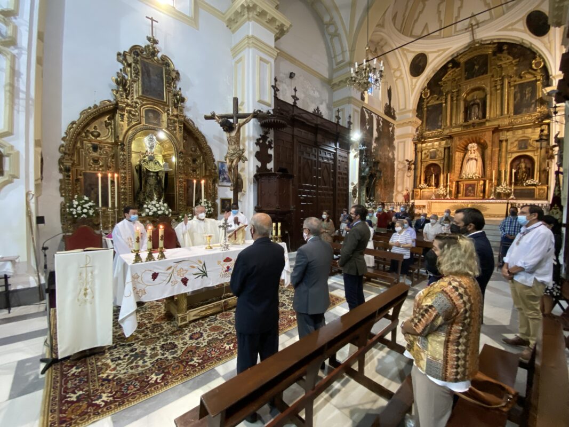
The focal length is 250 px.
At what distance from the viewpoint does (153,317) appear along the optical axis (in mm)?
4121

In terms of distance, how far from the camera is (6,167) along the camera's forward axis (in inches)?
177

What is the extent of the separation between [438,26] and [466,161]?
885 centimetres

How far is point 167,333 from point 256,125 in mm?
6735

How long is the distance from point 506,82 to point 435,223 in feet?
50.4

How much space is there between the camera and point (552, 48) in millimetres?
13156

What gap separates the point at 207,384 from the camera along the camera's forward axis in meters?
2.66

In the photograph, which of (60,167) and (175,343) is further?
(60,167)

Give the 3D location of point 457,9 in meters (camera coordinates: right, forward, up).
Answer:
(10.44, 15.05, 12.26)

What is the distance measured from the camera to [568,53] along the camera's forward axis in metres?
3.38

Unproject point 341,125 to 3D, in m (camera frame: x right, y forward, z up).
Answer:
(2.79, 12.31, 4.35)

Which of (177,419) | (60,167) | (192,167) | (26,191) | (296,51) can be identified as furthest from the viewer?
(296,51)

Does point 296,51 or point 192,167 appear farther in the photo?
point 296,51

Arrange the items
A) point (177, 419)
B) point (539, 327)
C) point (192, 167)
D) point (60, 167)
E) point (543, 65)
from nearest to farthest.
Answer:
point (177, 419)
point (539, 327)
point (60, 167)
point (192, 167)
point (543, 65)

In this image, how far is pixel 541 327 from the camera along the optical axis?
2006 millimetres

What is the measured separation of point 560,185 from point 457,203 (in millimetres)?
6946

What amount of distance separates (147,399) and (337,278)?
4881mm

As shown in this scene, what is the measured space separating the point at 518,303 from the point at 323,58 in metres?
12.6

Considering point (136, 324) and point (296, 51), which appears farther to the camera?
point (296, 51)

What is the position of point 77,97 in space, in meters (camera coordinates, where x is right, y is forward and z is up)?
(-4.81, 5.80, 2.68)

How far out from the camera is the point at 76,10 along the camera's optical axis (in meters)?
5.85

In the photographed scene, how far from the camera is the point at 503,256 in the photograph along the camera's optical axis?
7.01 m

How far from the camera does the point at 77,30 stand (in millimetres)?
5820
